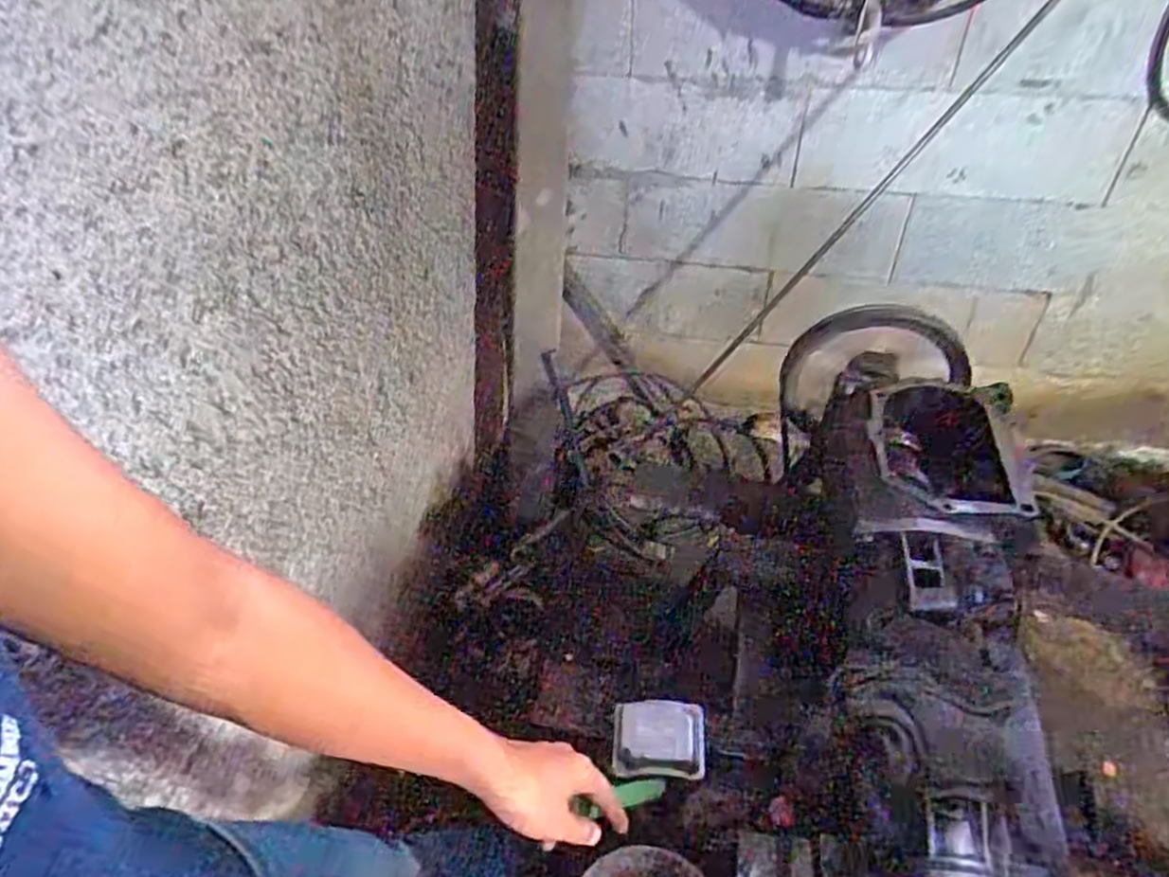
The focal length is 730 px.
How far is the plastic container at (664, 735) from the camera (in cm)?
71.9
